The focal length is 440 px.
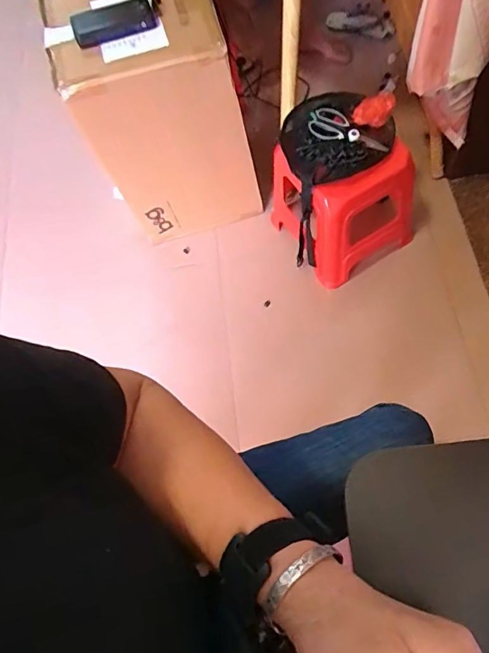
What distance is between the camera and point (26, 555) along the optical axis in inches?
13.01

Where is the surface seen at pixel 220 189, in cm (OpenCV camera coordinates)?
(-4.3, -36.7, 133.2)

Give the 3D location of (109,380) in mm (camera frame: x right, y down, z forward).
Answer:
(-93, 44, 345)

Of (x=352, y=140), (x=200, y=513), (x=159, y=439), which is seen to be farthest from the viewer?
(x=352, y=140)

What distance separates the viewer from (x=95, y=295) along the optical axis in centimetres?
144.6

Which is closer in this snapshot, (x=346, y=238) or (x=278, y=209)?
(x=346, y=238)

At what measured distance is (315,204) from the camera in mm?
1057

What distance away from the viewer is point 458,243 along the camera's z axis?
1.134 metres

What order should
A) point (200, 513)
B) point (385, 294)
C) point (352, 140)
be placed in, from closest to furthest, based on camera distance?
point (200, 513) < point (352, 140) < point (385, 294)

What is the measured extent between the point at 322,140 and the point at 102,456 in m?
0.924

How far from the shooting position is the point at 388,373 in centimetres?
113.3

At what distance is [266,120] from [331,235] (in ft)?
2.439

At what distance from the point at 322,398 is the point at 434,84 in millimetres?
808

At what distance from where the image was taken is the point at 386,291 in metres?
1.185

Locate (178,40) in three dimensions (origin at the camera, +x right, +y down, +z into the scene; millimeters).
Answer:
(-114, -582, 1049)

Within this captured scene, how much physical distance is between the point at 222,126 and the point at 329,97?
0.266 meters

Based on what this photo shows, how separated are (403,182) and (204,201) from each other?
1.869 feet

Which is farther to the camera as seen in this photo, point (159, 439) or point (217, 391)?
point (217, 391)

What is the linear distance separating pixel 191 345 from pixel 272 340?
226 mm

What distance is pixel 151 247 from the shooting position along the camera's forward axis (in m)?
1.410

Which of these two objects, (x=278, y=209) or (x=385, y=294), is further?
(x=278, y=209)

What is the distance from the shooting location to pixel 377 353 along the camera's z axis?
3.784 feet

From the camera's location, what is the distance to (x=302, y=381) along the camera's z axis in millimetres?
1196
